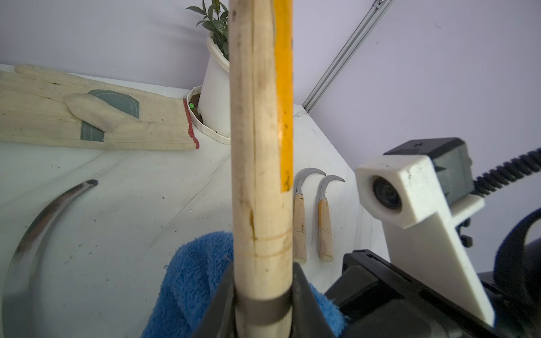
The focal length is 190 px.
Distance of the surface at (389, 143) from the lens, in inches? roughly 24.1 inches
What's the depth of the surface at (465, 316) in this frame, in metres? roughly 0.094 metres
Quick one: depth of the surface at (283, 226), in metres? roughly 0.068 metres
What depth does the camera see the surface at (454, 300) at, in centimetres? roughly 10.1 centimetres
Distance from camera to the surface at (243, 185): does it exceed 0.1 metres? no
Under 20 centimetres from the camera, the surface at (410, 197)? yes
